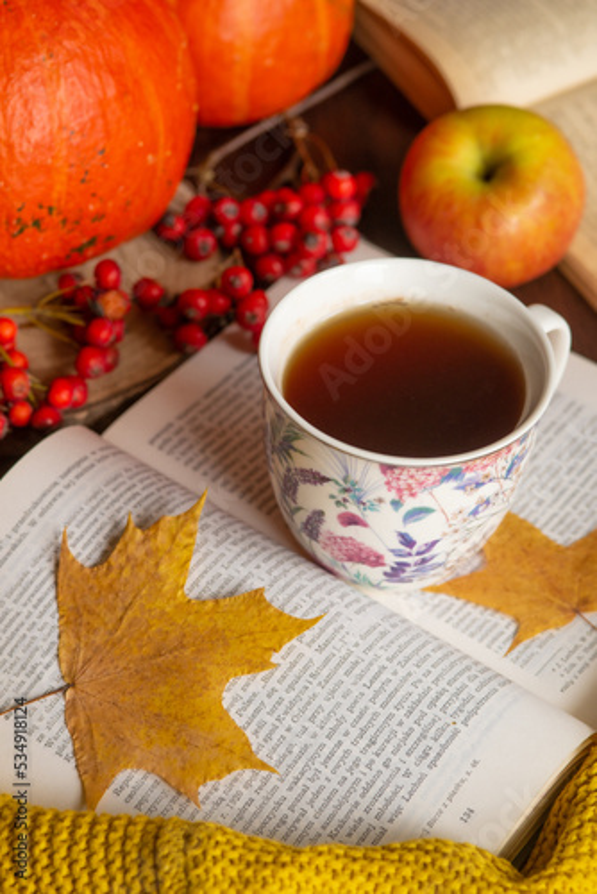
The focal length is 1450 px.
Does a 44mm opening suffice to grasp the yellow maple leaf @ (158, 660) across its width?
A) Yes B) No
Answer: B
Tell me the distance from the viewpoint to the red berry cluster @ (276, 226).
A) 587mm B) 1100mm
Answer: A
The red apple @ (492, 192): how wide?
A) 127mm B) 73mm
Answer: B
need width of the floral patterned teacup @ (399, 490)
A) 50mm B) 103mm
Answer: B
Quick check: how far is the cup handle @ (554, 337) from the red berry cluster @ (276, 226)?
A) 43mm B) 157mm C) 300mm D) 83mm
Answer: B
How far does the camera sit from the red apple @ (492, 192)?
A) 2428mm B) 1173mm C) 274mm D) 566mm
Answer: D
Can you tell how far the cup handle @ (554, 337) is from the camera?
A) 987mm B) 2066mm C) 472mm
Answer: C
